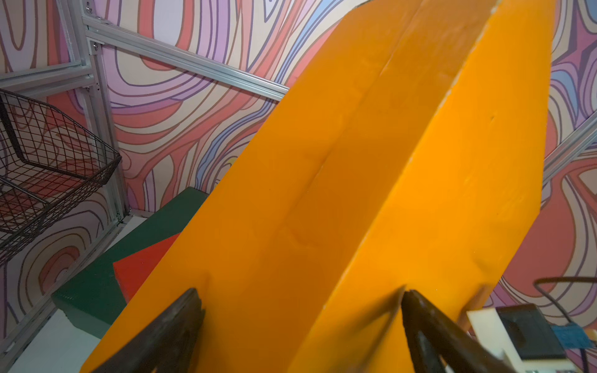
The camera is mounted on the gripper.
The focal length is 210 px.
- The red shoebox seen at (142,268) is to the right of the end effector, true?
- Nope
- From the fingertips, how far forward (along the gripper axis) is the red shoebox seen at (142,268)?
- 6.2 inches
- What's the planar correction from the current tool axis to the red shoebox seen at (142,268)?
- 9.0 inches to the left; 6.0 inches down
